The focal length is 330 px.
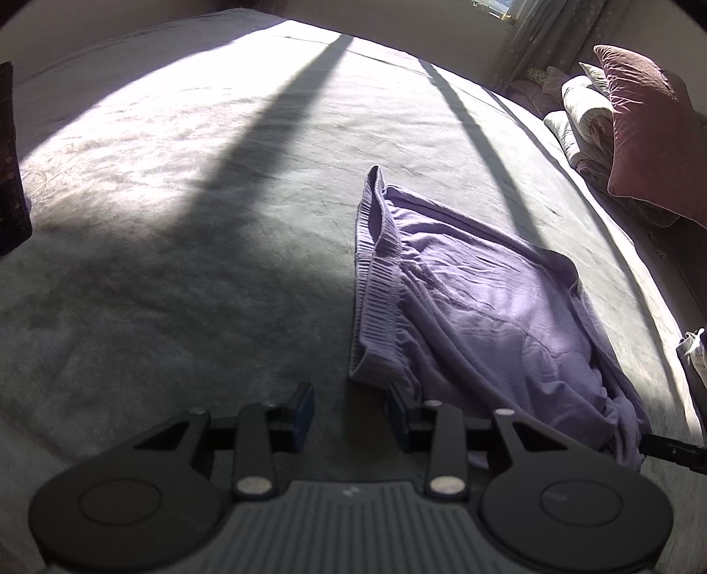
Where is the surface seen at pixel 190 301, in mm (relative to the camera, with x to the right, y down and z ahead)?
(-102, -6, 191)

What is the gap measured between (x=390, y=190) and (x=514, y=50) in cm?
233.4

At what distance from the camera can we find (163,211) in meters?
0.224

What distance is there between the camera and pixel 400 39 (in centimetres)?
179.5

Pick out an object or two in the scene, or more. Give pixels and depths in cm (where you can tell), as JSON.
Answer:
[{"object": "folded duvet", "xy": [583, 128], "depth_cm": 75.5}, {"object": "ribbed waistband", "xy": [376, 283], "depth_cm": 23.7}, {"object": "pink pillow", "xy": [650, 128]}]

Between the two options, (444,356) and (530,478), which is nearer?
(530,478)

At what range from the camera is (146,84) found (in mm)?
363

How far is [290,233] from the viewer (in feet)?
0.821

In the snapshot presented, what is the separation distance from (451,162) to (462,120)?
11.75 inches

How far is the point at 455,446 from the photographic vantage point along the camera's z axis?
0.075 meters

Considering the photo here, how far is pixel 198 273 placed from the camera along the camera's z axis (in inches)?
8.06

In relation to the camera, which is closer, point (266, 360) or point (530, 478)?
point (530, 478)

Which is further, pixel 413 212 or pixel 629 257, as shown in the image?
pixel 629 257

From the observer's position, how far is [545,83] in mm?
1310

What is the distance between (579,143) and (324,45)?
89.1 cm

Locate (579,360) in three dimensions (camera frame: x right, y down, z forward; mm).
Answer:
(215, 46, 256)

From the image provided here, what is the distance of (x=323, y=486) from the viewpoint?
60 mm

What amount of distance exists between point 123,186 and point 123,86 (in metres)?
0.329
